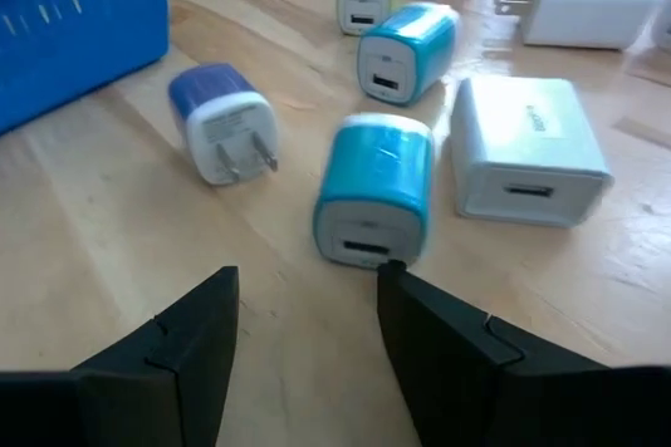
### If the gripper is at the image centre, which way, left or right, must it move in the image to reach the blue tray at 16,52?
left

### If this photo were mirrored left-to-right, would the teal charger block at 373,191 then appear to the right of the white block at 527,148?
yes

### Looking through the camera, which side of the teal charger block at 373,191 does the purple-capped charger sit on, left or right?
left

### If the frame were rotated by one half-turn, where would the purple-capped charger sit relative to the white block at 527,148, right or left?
right

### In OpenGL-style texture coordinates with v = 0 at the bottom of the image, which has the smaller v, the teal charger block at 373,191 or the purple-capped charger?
the teal charger block

